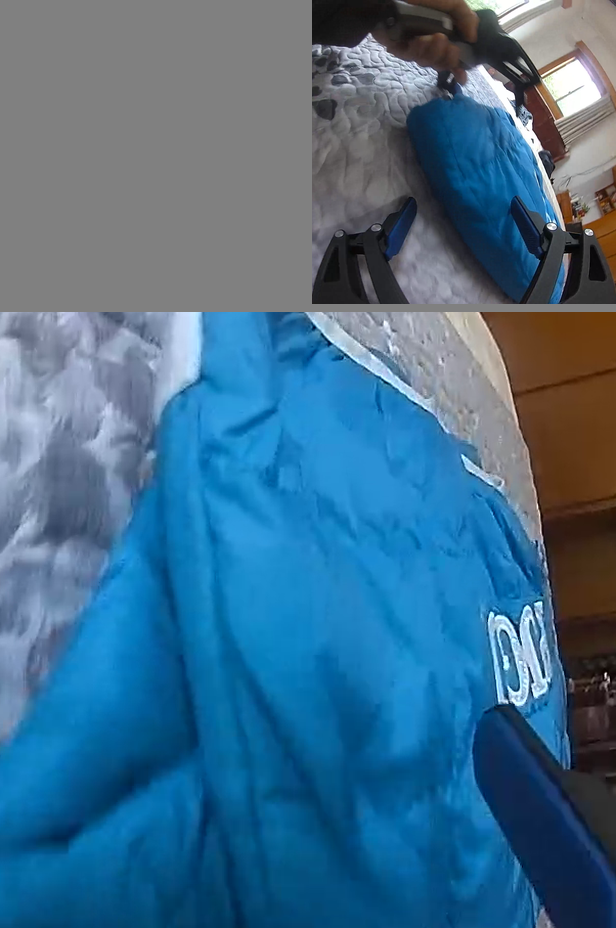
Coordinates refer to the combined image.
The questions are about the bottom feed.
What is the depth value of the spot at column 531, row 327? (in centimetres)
Close to 172.3 centimetres.
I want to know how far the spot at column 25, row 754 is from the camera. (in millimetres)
Maybe 106 millimetres.
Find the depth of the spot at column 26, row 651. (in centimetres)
Estimated at 12.3 centimetres.
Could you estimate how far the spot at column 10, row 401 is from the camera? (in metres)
Around 0.123 metres.
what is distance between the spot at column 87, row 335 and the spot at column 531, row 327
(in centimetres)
Estimated: 194.0 centimetres.
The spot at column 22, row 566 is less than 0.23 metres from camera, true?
Yes.
